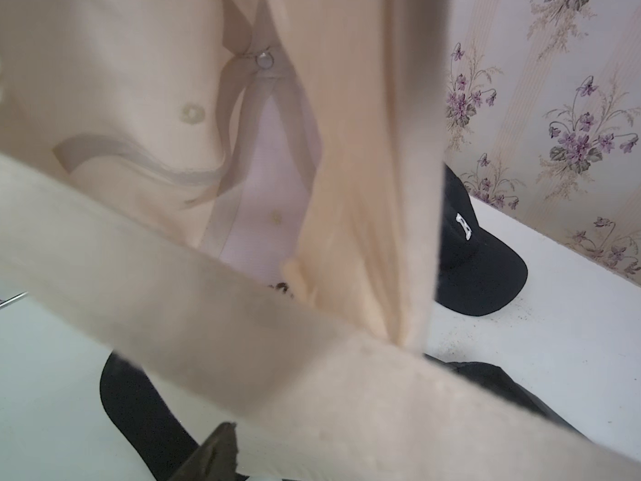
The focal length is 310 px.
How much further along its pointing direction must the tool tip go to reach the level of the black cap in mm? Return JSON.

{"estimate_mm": 316}

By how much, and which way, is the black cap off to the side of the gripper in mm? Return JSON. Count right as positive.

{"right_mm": 199}

